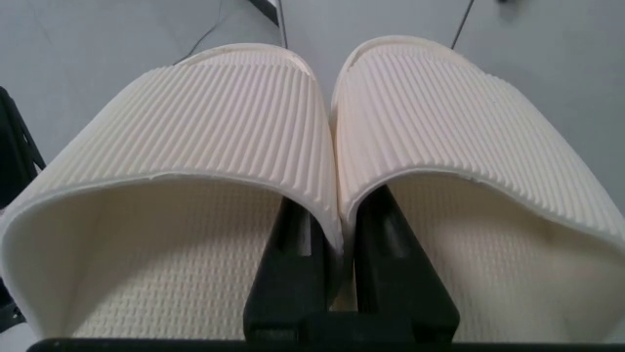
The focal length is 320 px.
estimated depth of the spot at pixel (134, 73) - 36.2 in
